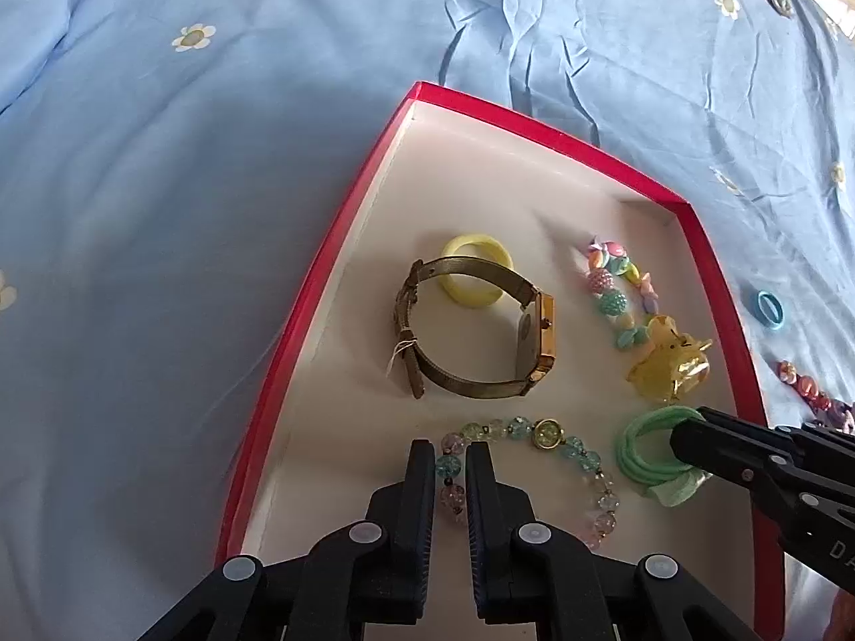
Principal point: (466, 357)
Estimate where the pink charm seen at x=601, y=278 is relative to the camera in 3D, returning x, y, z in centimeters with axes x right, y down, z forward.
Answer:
(7.6, -3.5, 19.5)
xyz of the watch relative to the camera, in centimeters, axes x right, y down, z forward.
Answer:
(2.9, 0.5, 14.3)
